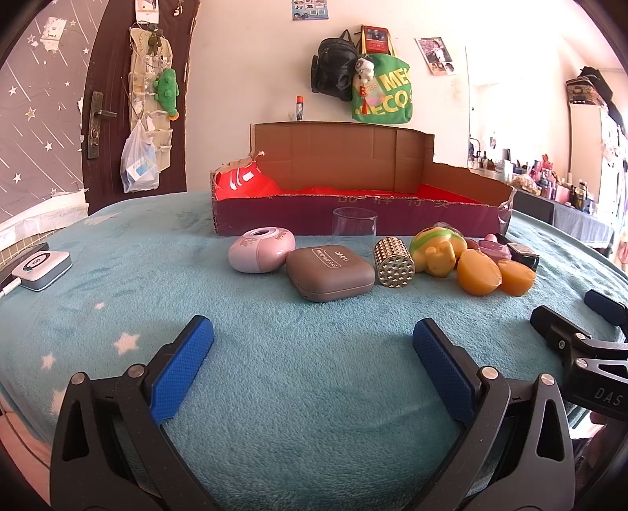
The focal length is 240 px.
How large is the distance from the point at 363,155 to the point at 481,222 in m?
0.280

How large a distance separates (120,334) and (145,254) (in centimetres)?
11.4

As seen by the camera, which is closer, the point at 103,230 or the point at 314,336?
the point at 314,336

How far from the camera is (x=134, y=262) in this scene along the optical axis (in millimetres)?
169

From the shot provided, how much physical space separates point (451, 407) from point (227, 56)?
5.293ft

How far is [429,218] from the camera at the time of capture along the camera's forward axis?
0.754ft

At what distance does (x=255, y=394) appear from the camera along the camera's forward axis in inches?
3.01

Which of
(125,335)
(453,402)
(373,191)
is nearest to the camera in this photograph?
(453,402)

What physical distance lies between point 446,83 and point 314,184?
132.3 cm

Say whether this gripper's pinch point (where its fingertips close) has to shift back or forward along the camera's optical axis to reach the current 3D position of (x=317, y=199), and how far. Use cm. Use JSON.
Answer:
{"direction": "forward", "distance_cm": 8.1}

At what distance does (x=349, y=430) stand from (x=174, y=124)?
1475 millimetres

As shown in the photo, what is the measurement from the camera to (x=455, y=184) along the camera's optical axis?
14.00 inches

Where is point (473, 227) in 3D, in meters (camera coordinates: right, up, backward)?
(0.192, 0.027, -0.240)

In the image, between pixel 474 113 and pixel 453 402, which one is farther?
pixel 474 113

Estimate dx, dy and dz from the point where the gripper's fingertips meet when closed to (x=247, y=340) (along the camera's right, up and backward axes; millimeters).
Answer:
(-30, -7, 27)

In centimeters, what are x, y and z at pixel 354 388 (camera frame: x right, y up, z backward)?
(1.6, -5.2, -8.1)

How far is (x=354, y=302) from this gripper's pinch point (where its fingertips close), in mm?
26

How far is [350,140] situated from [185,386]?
1.525 feet

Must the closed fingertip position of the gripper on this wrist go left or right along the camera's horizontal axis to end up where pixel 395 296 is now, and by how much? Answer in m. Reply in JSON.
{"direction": "right", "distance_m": 0.052}

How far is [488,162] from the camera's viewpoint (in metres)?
1.167

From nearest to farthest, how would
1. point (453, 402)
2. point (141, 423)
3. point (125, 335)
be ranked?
1. point (141, 423)
2. point (453, 402)
3. point (125, 335)

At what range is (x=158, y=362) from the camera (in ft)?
0.219

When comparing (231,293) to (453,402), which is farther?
(231,293)

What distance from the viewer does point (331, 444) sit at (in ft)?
0.192

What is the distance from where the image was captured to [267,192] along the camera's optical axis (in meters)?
0.369

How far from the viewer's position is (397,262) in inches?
5.77

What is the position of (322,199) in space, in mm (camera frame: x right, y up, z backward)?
(10, 45, -212)
